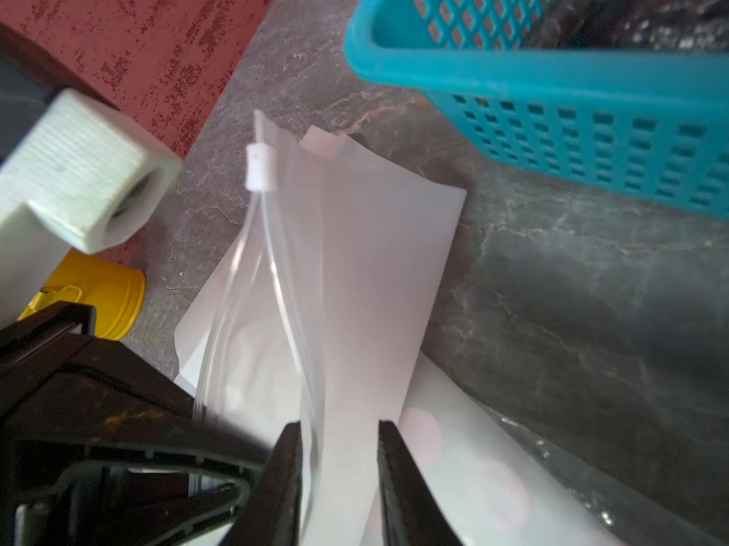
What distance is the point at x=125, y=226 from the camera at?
Close to 8.1 centimetres.
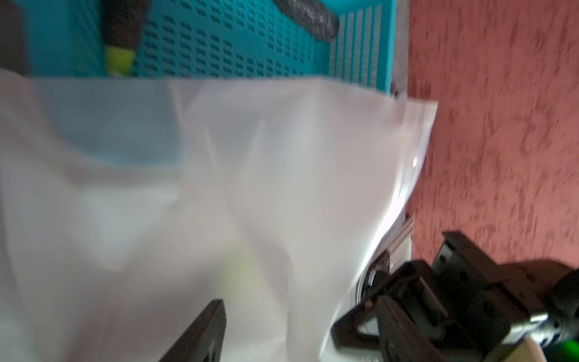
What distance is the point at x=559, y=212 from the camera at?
Close to 53.0 centimetres.
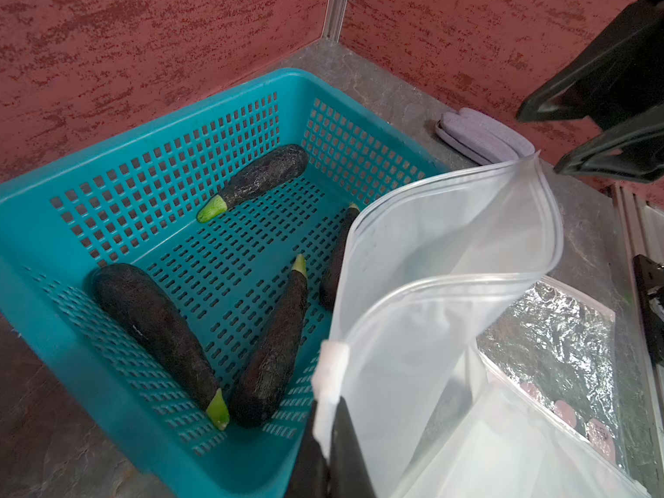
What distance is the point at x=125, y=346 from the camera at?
Close to 21.5 centimetres.
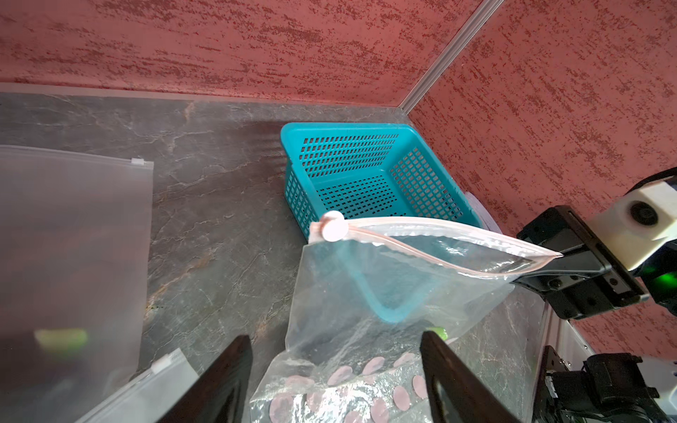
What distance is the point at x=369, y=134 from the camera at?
Close to 43.1 centimetres.
